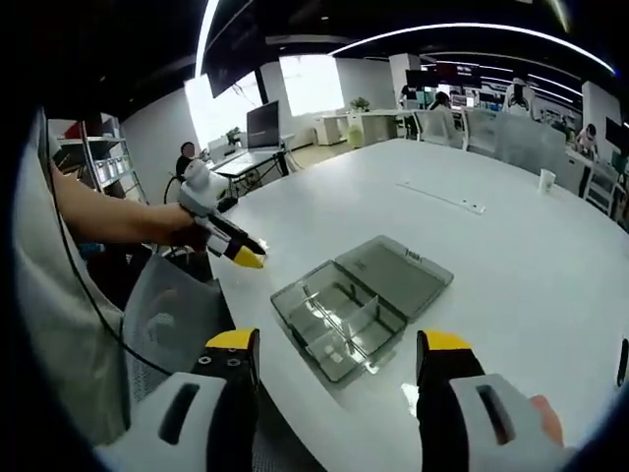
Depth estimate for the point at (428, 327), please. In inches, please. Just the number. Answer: 9.7
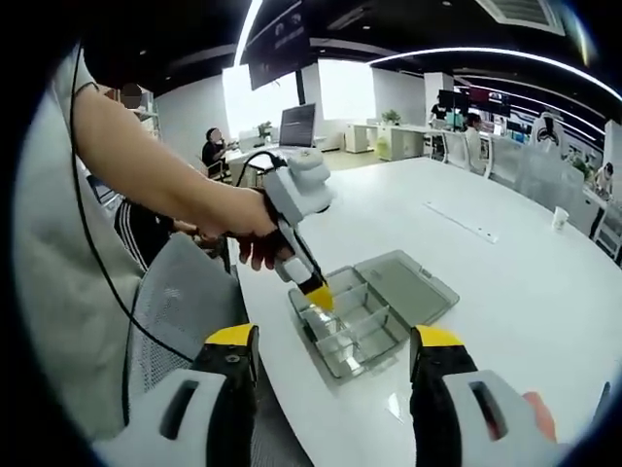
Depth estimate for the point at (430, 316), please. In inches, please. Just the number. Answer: 10.5
